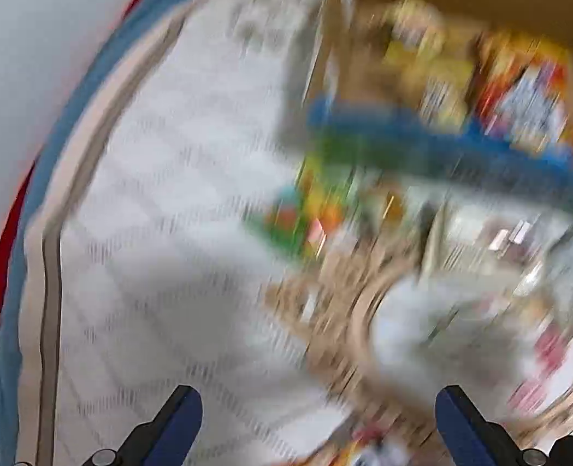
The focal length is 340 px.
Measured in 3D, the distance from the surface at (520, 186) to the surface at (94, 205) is 337 millimeters.
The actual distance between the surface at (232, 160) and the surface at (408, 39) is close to 205 millimeters.
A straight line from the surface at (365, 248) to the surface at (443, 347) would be 100 millimeters long.
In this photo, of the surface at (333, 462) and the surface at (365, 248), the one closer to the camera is the surface at (333, 462).
